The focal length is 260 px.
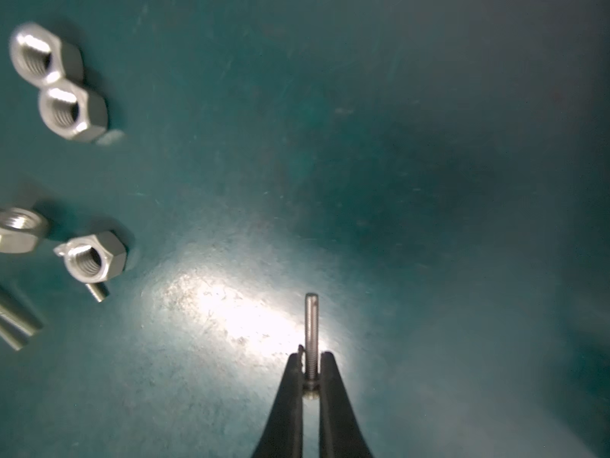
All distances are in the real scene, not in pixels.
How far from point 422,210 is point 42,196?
21.4 centimetres

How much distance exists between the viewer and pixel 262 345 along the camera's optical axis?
156 mm

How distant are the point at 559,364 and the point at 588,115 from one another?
12.8cm

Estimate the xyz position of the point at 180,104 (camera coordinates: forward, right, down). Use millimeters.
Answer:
(135, -66, -62)

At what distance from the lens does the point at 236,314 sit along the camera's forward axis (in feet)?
0.51

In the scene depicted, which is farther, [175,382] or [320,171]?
[175,382]

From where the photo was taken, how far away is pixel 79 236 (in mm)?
152

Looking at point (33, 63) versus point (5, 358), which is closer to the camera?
point (33, 63)

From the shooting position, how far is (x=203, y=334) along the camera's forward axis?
0.517ft

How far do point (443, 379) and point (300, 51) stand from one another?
0.616ft

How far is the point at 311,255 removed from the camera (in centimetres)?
14.5

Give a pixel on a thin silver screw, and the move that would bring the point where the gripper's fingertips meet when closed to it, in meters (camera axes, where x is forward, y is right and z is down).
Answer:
(312,316), offset (-0.004, 0.003, -0.019)

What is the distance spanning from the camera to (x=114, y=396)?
0.17 m

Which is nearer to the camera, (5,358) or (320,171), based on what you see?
(320,171)

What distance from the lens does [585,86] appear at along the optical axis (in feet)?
0.40

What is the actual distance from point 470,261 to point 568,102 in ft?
0.28

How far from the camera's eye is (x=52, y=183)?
0.15m

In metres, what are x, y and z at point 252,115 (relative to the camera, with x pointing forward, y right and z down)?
(0.133, -0.027, -0.056)
